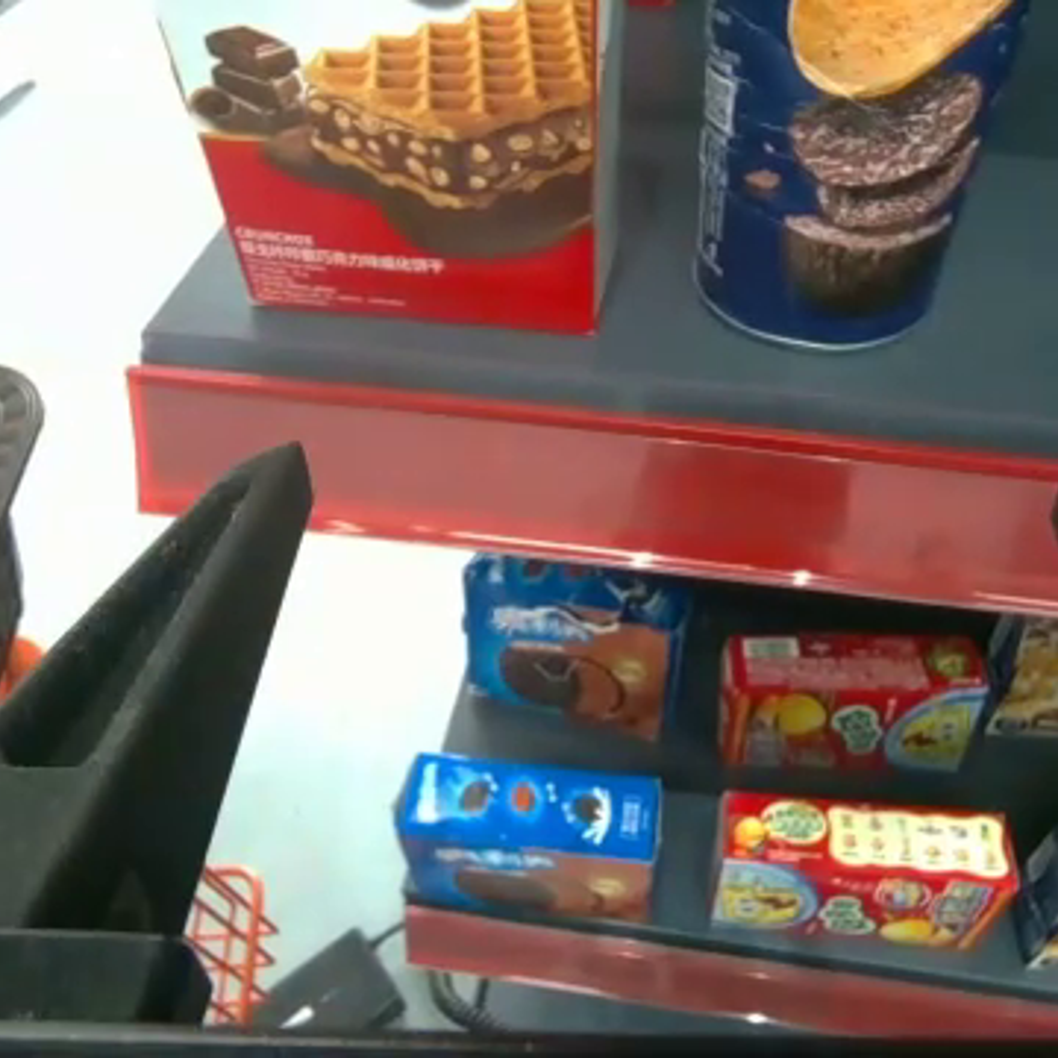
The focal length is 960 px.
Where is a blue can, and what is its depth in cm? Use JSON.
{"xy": [850, 86], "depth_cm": 19.5}
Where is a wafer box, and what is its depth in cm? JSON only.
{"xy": [407, 121], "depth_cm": 20.8}
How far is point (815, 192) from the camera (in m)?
0.21
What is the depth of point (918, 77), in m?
0.19
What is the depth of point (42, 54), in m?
2.12
